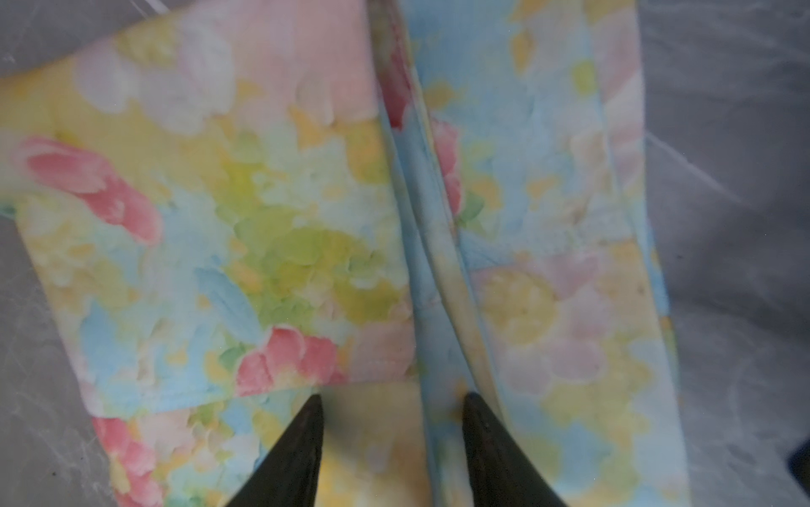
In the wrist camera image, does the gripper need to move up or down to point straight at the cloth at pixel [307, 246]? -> The gripper should go up.
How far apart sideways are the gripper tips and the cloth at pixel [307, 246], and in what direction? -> I'd say 1.1 in left.
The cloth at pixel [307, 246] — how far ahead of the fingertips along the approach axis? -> 0.6 in in the pointing direction.
